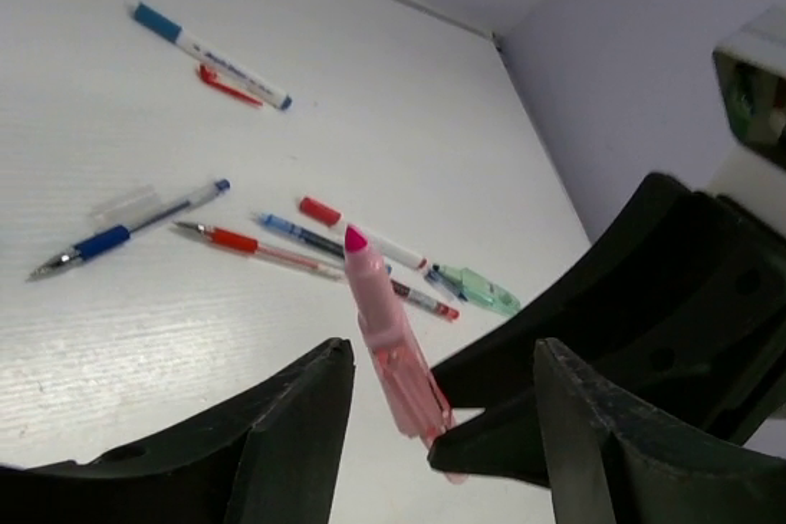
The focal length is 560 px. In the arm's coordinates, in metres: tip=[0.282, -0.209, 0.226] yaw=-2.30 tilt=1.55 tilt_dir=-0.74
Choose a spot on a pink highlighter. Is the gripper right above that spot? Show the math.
Pink highlighter: pixel (420, 408)
Where the gripper would land: (148, 515)
Offset right in the image ≈ 0.015 m
Offset up in the image ≈ -0.002 m
Image right, in the arm's axes = (cos(yaw), sin(yaw)) = (cos(-2.30), sin(-2.30)) = (-0.666, -0.746)
Image up, in the arm's axes = (-sin(yaw), cos(yaw)) = (0.746, -0.666)
Move = offset right × image right + offset up × image up = 0.015 × (-0.666, -0.746) + (-0.002) × (0.746, -0.666) = (-0.011, -0.010) m
Target = tip + move = (0.282, -0.209) + (-0.011, -0.010) = (0.271, -0.219) m
Distance to move = √((-0.011)² + (-0.010)²) = 0.015 m
Lined up (within 0.02 m)? 0.015 < 0.02, so yes
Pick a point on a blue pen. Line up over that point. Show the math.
Blue pen: pixel (117, 236)
Where the gripper would land: (148, 515)
Offset right in the image ≈ -0.066 m
Offset up in the image ≈ 0.135 m
Image right, in the arm's axes = (cos(yaw), sin(yaw)) = (cos(-2.30), sin(-2.30)) = (-0.666, -0.746)
Image up, in the arm's axes = (-sin(yaw), cos(yaw)) = (0.746, -0.666)
Move = offset right × image right + offset up × image up = -0.066 × (-0.666, -0.746) + 0.135 × (0.746, -0.666) = (0.145, -0.041) m
Target = tip + move = (0.282, -0.209) + (0.145, -0.041) = (0.427, -0.250) m
Distance to move = √(0.145² + (-0.041)²) = 0.151 m
Lined up to begin with (within 0.02 m)? 0.151 ≥ 0.02, so no
